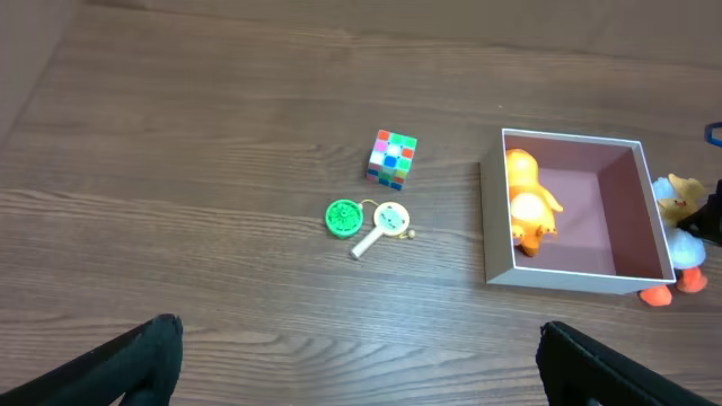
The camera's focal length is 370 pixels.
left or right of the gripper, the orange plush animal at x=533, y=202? right
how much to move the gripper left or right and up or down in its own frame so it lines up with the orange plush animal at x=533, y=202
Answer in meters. 0.220 m to the right and 0.134 m down
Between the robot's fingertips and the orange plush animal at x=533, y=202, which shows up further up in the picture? the orange plush animal at x=533, y=202
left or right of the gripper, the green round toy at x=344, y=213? left
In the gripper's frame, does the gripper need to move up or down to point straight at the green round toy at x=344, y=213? down
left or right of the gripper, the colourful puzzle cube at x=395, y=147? right
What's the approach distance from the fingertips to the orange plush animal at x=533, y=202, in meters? 0.355 m
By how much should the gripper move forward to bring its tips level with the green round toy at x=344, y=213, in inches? 14.9 in
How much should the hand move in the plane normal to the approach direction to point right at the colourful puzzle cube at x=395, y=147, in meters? 0.045 m to the right and 0.081 m down
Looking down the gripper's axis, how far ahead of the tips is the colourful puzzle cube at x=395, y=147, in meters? 0.423 m
